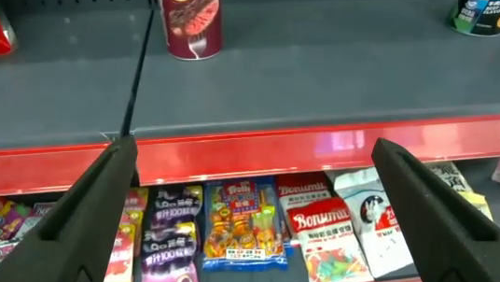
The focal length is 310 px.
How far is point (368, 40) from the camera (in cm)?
37.4
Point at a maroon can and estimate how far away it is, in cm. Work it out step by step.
Location: (191, 11)
Edges: (163, 24), (220, 21)
Apparent span = sqrt((220 - 163)^2 + (24 - 21)^2) = 57 px
Real span ≈ 6.1 cm
Distance = focal length * real span / apparent span = 310 * 6.1 / 57 = 33.2 cm
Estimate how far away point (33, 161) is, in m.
0.26
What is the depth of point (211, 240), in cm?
60.2
